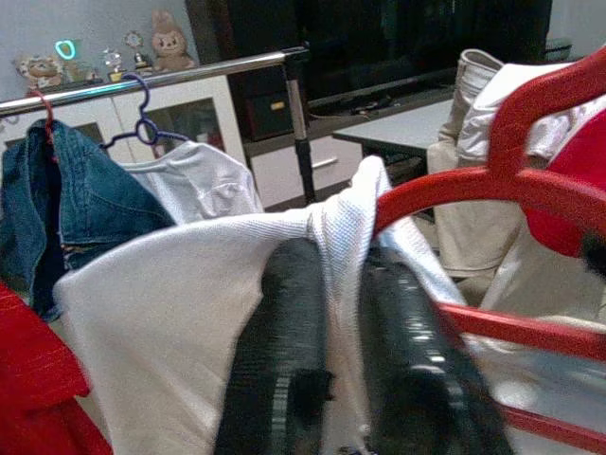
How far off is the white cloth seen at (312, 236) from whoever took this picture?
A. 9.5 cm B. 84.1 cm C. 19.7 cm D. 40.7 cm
A.
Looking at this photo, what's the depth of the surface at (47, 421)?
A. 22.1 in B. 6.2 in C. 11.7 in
A.
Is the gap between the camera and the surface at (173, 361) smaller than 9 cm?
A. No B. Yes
A.
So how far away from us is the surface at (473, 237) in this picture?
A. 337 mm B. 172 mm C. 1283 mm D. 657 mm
D.
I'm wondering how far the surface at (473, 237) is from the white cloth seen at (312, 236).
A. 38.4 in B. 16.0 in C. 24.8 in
C.
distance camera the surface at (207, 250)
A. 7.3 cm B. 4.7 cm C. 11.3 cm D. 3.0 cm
C.
